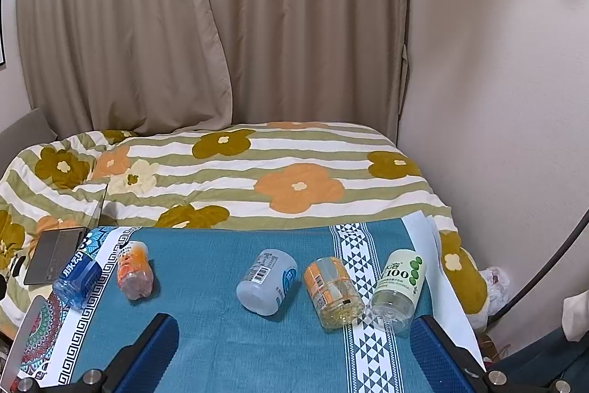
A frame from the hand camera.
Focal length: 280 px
> Is the width of the white bottle located at (x=264, y=286) above 9.3 centimetres?
no
> From end to end, how long is the white bottle located at (x=264, y=286), in centimeters? Roughly is fine. Leave out the unit.
9
